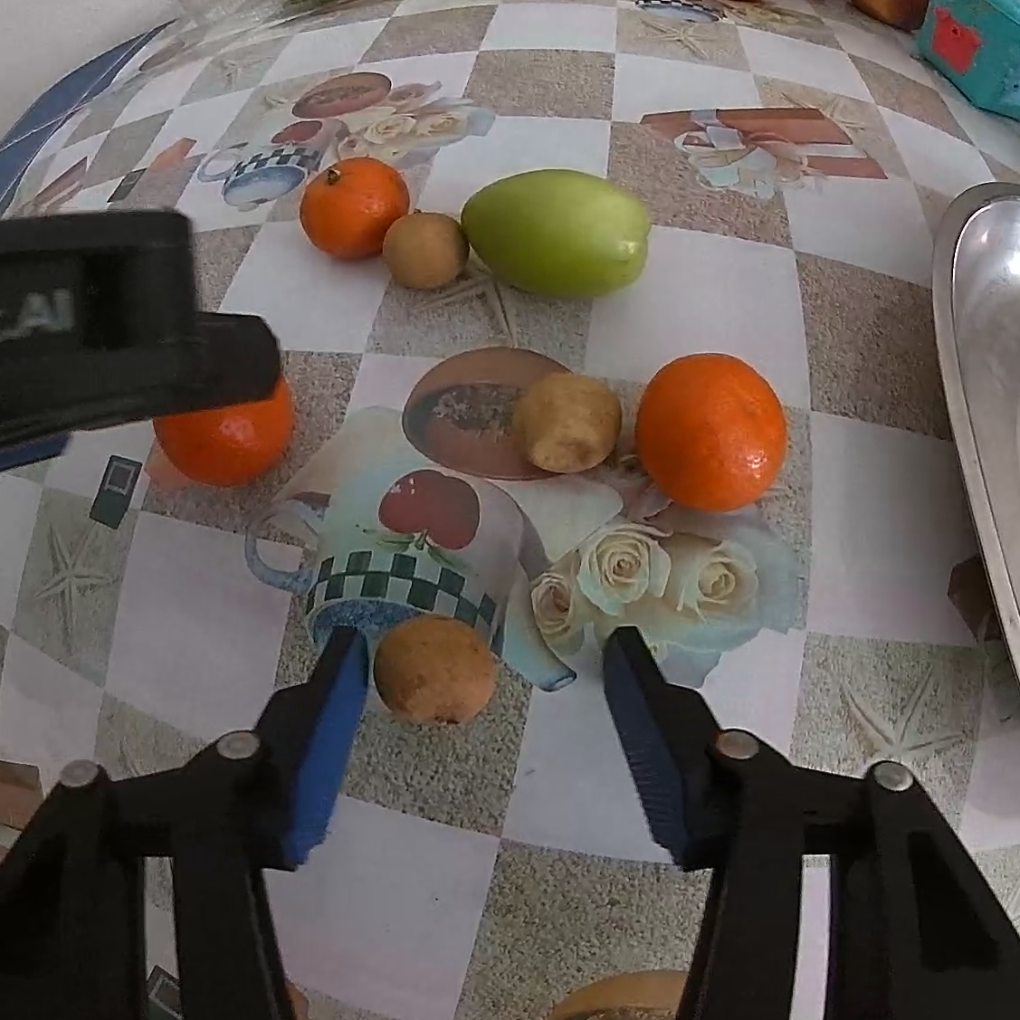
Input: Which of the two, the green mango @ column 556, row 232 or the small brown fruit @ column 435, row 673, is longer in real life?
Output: the green mango
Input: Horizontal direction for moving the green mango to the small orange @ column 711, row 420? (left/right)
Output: right
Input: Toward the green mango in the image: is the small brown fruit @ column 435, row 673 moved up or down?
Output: up
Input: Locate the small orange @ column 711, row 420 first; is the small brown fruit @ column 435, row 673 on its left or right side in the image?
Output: left
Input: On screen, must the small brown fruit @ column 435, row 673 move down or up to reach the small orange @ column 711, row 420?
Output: up
